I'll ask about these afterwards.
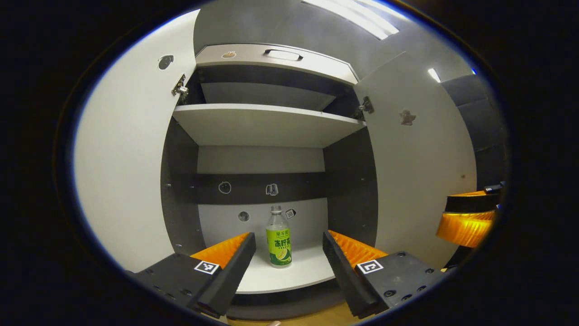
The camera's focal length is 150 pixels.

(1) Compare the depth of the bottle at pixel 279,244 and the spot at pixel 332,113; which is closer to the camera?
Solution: The bottle at pixel 279,244.
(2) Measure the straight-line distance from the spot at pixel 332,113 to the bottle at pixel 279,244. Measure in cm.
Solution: 53 cm.
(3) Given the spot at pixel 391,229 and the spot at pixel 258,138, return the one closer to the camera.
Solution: The spot at pixel 391,229.
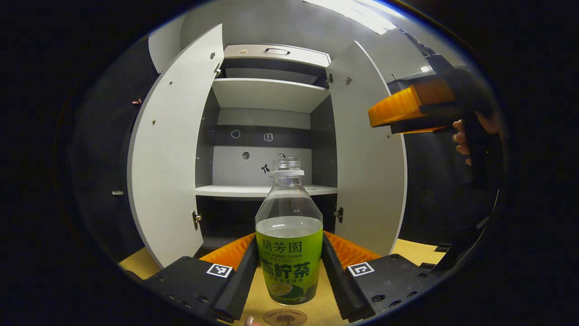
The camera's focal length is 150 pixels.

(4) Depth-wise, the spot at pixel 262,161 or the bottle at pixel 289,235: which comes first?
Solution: The bottle at pixel 289,235.
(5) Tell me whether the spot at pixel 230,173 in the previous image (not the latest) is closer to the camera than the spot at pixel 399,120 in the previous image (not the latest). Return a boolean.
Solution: False
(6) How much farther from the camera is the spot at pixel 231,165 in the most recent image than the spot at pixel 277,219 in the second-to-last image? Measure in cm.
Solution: 32 cm.
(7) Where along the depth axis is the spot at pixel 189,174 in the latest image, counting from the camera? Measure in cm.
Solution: 33 cm.
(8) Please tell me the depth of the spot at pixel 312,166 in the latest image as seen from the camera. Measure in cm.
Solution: 73 cm.
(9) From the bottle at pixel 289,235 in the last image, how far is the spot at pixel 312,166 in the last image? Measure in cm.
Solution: 65 cm.
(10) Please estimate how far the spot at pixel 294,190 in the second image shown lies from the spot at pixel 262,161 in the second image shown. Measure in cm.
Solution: 59 cm.
